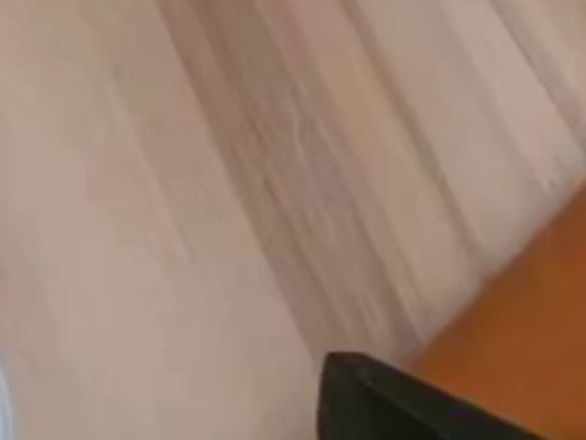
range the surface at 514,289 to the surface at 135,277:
9.6 centimeters
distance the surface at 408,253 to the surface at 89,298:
8.6 centimeters
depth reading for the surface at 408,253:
28.1 centimeters
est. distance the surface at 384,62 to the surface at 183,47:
5.6 centimeters
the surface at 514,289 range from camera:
26.9 centimeters
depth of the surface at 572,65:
29.9 centimeters
